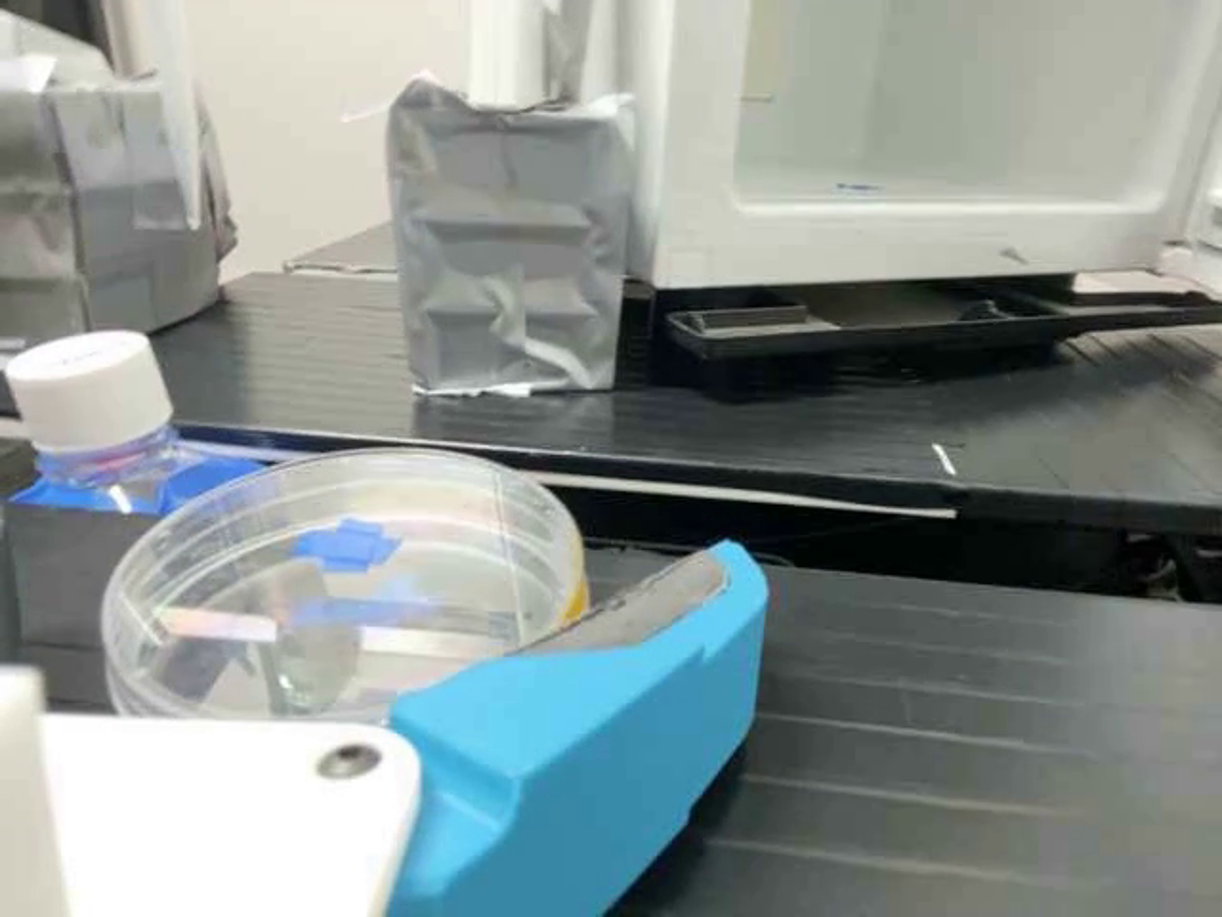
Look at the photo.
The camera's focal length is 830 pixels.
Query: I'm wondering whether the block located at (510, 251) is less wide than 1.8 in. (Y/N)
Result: N
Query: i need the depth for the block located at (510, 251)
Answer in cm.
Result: The depth is 33.8 cm.
